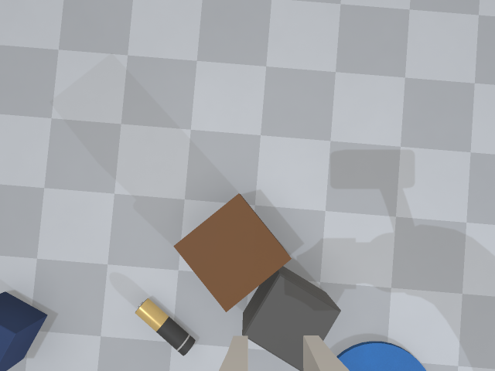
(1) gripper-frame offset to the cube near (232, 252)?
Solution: Using the gripper's own axes, the move from the fingertips to the cube near (232, 252) is 21 mm to the left, 22 mm up and 89 mm forward.
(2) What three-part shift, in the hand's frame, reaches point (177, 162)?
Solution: The TCP reaches point (177, 162) after a tool-frame translation of 68 mm to the left, 85 mm up and 145 mm forward.
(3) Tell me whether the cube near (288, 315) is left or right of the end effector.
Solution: Measured against the claw, the cube near (288, 315) lies right.
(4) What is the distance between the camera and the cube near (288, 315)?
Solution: The cube near (288, 315) has a depth from the camera of 229 mm.
